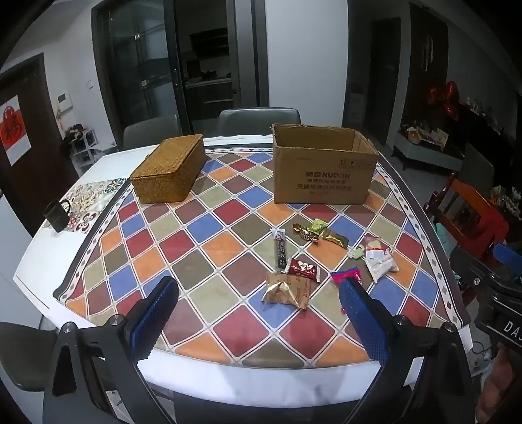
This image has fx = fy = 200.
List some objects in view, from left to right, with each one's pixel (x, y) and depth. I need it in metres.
- dark grey chair: [152, 131]; 0.880 m
- brown woven basket: [168, 174]; 0.444 m
- dark grey chair: [257, 121]; 0.798 m
- grey snack stick packet: [279, 235]; 0.386 m
- brown snack packet: [282, 288]; 0.292 m
- dark red snack packet: [295, 266]; 0.334 m
- cardboard box: [313, 164]; 0.389 m
- green snack packet: [318, 225]; 0.405 m
- brown snack packet: [327, 234]; 0.392 m
- pink candy wrapper: [337, 277]; 0.308 m
- green snack packet: [356, 253]; 0.354 m
- white snack packet: [377, 268]; 0.315 m

